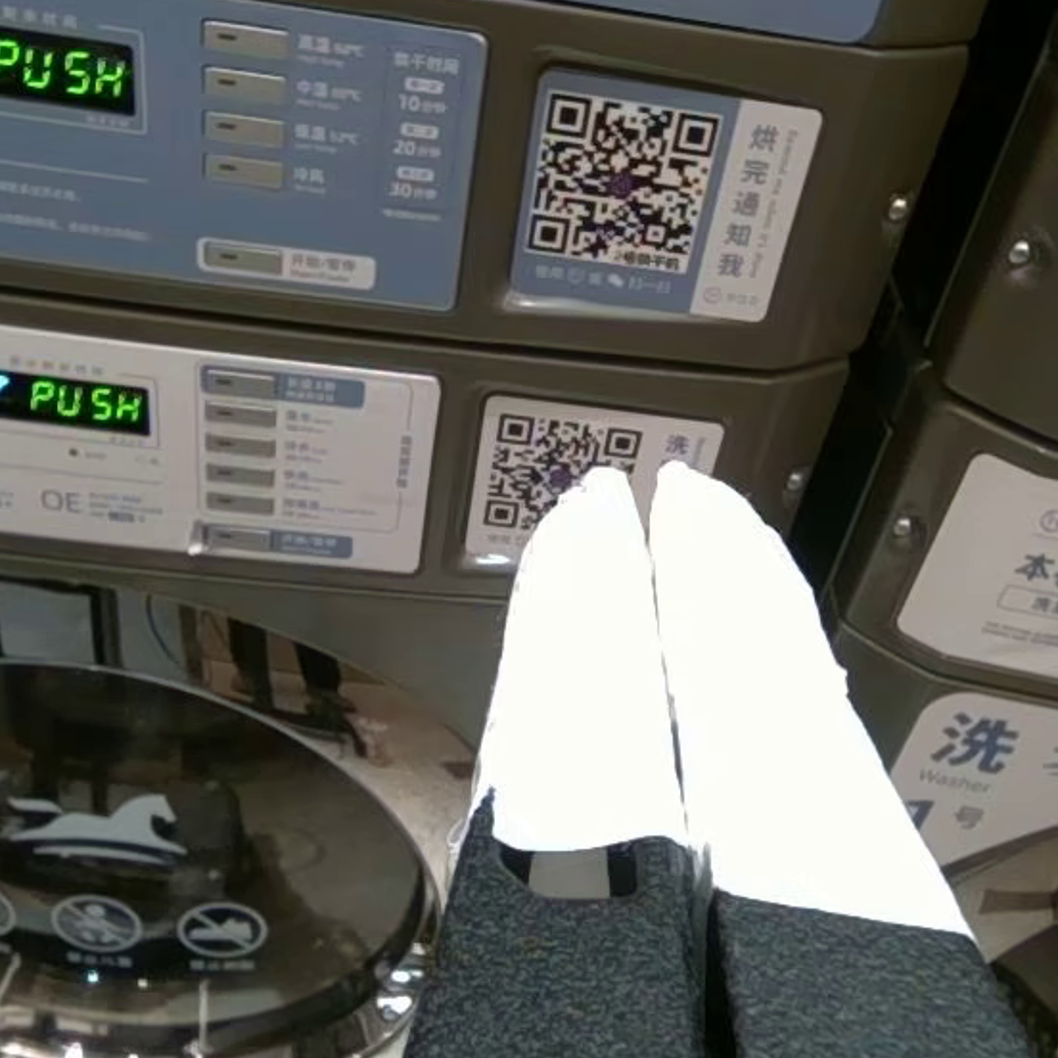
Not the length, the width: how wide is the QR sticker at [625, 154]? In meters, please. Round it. 0.06 m wide.
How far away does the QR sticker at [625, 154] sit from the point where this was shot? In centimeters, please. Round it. Roughly 44 cm from the viewpoint.
